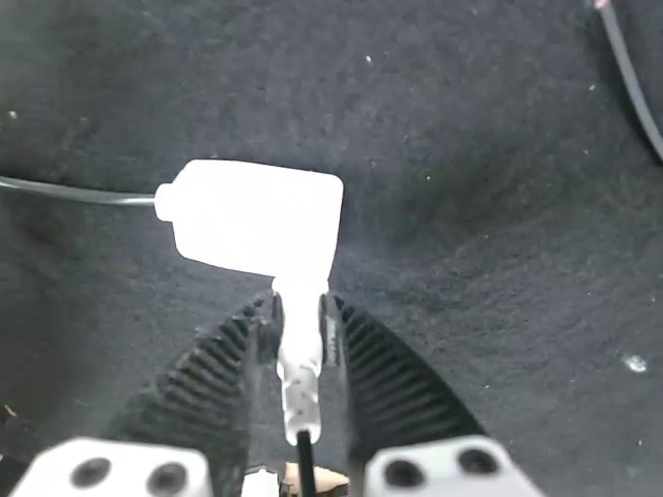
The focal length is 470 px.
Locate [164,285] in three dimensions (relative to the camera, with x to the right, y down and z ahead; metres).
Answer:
(-0.061, 0.017, 0.179)

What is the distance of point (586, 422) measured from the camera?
0.692ft

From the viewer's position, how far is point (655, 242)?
0.151m

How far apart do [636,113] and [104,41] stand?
14.3 centimetres

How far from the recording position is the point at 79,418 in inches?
9.67

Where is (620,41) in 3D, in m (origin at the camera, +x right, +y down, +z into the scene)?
(0.073, -0.049, 0.116)

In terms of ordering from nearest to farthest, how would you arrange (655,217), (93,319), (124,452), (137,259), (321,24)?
(124,452), (321,24), (655,217), (137,259), (93,319)

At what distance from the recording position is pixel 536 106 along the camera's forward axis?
127mm

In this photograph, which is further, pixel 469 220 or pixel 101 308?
pixel 101 308

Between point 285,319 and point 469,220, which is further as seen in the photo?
point 469,220

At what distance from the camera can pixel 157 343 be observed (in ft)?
0.661

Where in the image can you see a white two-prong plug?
(298, 351)

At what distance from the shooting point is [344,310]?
0.402ft

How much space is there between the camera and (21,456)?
27.1 cm

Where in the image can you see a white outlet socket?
(253, 217)

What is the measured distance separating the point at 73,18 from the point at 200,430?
0.355 feet

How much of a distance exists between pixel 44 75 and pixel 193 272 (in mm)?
78

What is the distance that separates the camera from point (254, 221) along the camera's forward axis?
137 millimetres

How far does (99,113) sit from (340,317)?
0.092 meters
